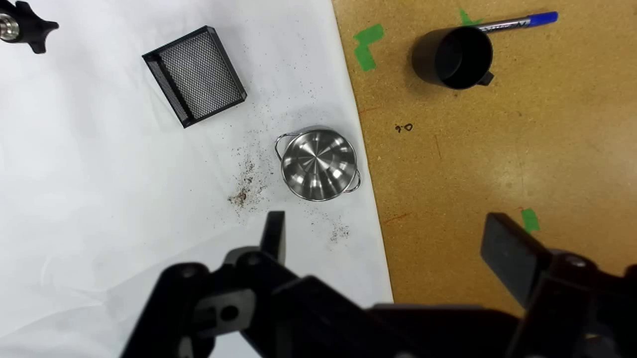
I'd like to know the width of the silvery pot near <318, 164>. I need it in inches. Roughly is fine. approx. 5 in
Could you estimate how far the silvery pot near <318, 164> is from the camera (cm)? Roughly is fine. approx. 61 cm
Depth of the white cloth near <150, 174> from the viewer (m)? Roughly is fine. approx. 0.62 m
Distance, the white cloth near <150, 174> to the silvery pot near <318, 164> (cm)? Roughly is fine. approx. 28 cm
